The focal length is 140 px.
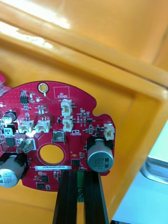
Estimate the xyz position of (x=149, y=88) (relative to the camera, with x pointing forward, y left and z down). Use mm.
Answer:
(163, -74, -27)

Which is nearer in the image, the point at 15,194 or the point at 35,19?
the point at 35,19

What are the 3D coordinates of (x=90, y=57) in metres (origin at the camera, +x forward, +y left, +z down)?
(0.149, -0.007, -0.057)

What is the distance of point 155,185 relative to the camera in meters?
0.30

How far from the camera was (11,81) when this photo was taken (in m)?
0.20

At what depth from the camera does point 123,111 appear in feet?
0.77

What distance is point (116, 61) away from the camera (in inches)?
5.97

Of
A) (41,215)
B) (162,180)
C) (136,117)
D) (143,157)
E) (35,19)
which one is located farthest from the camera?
(41,215)

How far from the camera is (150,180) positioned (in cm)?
29.2

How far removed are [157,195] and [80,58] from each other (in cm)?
31.9

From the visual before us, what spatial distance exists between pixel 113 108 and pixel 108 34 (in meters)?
0.11

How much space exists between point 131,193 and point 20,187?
21.6 cm

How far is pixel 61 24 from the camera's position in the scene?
0.19m

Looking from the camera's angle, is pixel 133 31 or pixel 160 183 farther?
pixel 160 183

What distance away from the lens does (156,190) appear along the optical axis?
301 mm

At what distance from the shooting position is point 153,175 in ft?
0.84

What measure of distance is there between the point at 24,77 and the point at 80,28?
10.6 cm
